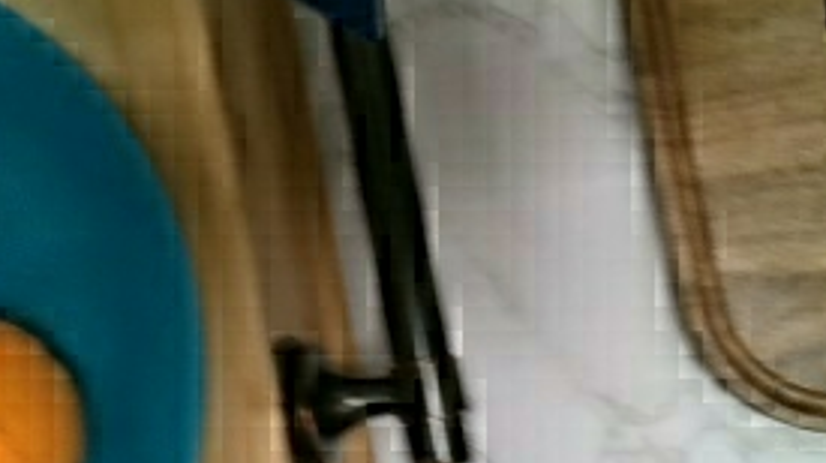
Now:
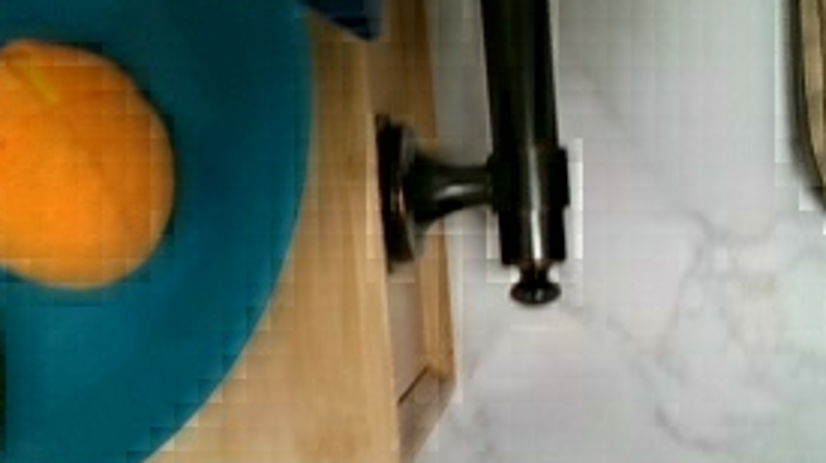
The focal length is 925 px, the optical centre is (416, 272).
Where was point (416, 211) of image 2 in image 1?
[321, 427]
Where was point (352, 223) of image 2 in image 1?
[256, 452]
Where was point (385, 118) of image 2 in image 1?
[287, 340]
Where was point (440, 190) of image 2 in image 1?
[344, 404]
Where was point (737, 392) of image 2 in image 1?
out of view
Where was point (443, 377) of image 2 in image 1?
out of view
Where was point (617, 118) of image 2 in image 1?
[521, 311]
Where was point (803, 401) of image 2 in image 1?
out of view
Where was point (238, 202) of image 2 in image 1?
[145, 445]
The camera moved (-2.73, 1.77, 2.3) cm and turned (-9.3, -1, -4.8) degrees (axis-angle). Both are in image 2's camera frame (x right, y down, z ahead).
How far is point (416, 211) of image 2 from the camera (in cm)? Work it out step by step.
Same point in image 1: (321, 427)
Lens distortion: small
Without the rotation = (321, 427) rotated by (9.3, 1, 4.8) degrees = (332, 268)
Parallax in x = 332 - 416 = -84 px
Pixels from centre = 332 - 416 = -84 px
Depth = (focal length * move right - pixels from centre * move ahead) / parallax = (925 * (-2.73) - (-84) * 2.3) / (-84) = (-2525.25 - (-193.2)) / (-84) = -2332.05 / (-84) = 27.8 cm
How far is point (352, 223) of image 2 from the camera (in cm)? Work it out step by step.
Same point in image 1: (256, 452)
Lens distortion: small
Without the rotation = (256, 452) rotated by (9.3, 1, 4.8) degrees = (267, 287)
Parallax in x = 267 - 352 = -85 px
Pixels from centre = 267 - 416 = -149 px
Depth = (focal length * move right - pixels from centre * move ahead) / parallax = (925 * (-2.73) - (-149) * 2.3) / (-85) = (-2525.25 - (-342.7)) / (-85) = -2182.55 / (-85) = 25.7 cm
